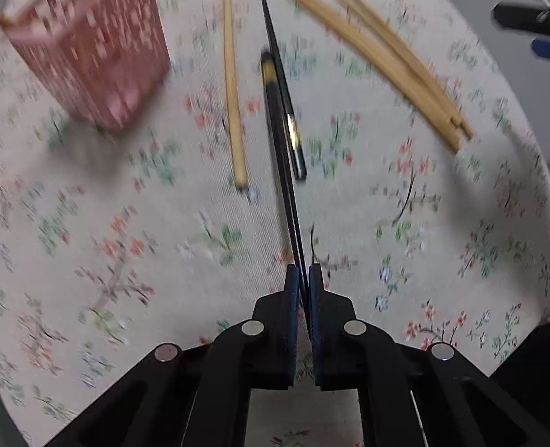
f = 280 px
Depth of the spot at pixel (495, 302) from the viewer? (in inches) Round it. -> It's about 6 in away.
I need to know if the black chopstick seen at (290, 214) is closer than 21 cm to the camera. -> Yes
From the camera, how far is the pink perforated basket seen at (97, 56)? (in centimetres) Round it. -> Roughly 10 cm from the viewpoint.
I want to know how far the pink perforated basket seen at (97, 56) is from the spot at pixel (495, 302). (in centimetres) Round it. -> It comes to 31 cm.
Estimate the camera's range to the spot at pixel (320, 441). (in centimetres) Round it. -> I'd say 14 cm.
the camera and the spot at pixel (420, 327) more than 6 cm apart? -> Yes
